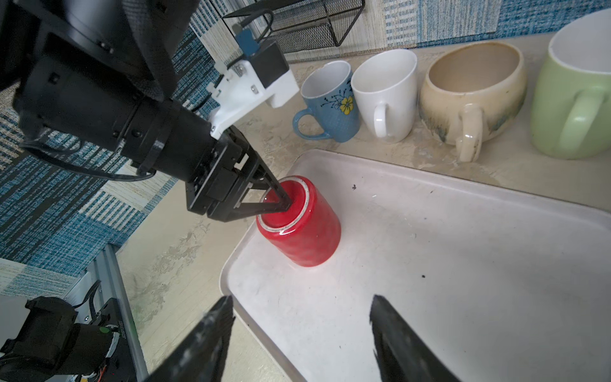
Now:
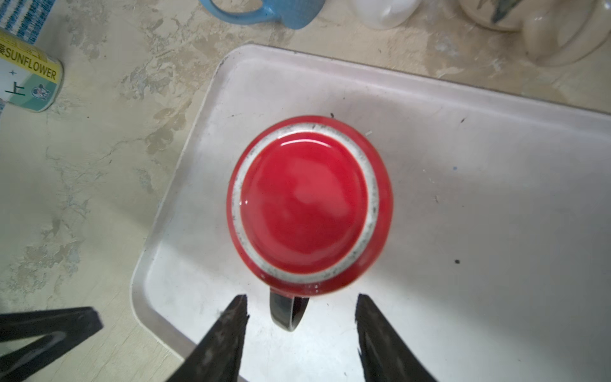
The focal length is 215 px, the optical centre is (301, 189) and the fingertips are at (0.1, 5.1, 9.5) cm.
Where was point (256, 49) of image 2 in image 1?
[318, 151]
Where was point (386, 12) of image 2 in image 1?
[389, 136]
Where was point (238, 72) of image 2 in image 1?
[306, 162]
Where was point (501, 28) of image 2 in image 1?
[451, 144]
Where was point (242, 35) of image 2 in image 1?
[312, 144]
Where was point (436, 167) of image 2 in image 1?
[413, 217]
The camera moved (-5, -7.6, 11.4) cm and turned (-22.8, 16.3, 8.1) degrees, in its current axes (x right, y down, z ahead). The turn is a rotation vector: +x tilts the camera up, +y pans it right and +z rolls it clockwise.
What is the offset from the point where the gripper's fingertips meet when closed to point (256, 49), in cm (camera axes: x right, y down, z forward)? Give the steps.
In image 1: (318, 151)
Lens distortion: small
With the camera's turn undone = (318, 151) rotated by (22.8, -16.3, -8.1) degrees = (239, 50)
Shift in x = 239 - 256 = -17 px
Pixels from centre = 239 - 301 = -62 px
Depth = (focal length * move right - pixels from centre * move ahead) / shift = (215 * (-5) - (-62) * 11.4) / (-17) = (-1075 - (-706.8)) / (-17) = -368.2 / (-17) = 21.7 cm
Right of the camera: about -4.6 cm
Down from the camera: about -13.2 cm
From the fingertips = (right, down, depth) - fingertips = (-4.6, -13.2, 21.7) - (0.1, 5.1, 9.5) = (-4.7, -18.3, 12.2) cm
Between the fingers? no
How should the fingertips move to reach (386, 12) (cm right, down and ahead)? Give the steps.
In image 1: (389, 136)
Lens distortion: small
With the camera's turn undone = (389, 136) rotated by (22.8, -16.3, -8.1) degrees = (318, 27)
Shift in x = 318 - 386 = -68 px
Pixels from centre = 318 - 301 = 17 px
Depth = (focal length * move right - pixels from centre * move ahead) / shift = (215 * (-5) - 17 * 11.4) / (-68) = (-1075 - 193.8) / (-68) = -1268.8 / (-68) = 18.7 cm
Right of the camera: about 7.4 cm
Down from the camera: about -14.4 cm
From the fingertips = (right, down, depth) - fingertips = (7.4, -14.4, 18.7) - (0.1, 5.1, 9.5) = (7.3, -19.5, 9.2) cm
Between the fingers? no
